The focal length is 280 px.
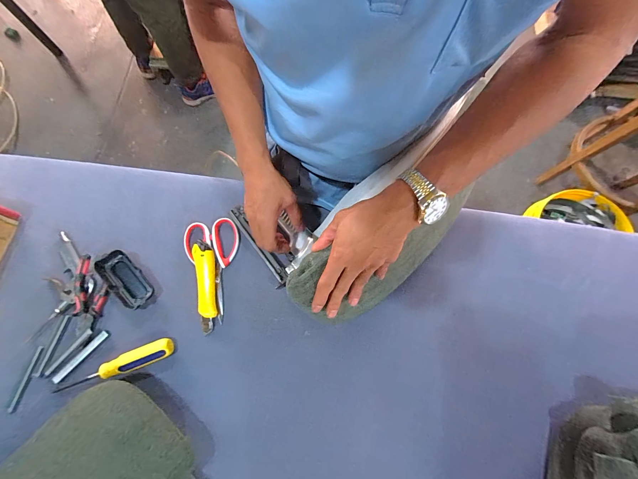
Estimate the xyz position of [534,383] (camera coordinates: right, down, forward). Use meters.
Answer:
(0.366, 0.244, 0.469)

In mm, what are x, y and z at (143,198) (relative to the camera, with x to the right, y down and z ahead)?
(-363, -85, 571)

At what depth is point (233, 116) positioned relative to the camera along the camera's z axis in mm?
385

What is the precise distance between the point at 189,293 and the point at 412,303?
411mm

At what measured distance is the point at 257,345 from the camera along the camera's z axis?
1.583 ft

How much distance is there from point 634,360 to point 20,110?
8.305 feet

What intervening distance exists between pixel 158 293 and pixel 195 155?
3.684 feet

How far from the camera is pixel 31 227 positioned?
0.527m

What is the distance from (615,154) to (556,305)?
1.663 meters

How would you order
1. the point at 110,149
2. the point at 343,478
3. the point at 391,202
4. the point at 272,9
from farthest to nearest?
the point at 110,149 → the point at 343,478 → the point at 391,202 → the point at 272,9

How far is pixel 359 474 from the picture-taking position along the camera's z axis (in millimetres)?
420

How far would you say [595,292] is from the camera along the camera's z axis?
1.715 ft

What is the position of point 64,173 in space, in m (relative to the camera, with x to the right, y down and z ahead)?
(-0.545, -0.141, 0.591)

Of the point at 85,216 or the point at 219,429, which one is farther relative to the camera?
the point at 85,216

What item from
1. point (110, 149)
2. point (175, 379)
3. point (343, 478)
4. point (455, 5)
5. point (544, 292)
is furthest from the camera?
point (110, 149)

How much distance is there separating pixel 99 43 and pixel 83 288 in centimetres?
185.8

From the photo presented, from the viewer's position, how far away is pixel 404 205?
290 millimetres

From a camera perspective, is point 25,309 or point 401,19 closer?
point 401,19

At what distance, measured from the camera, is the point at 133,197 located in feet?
1.863

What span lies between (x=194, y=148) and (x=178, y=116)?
9.20 inches

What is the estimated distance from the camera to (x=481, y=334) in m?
0.497

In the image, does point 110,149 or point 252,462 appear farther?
point 110,149

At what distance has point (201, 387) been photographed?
455 mm
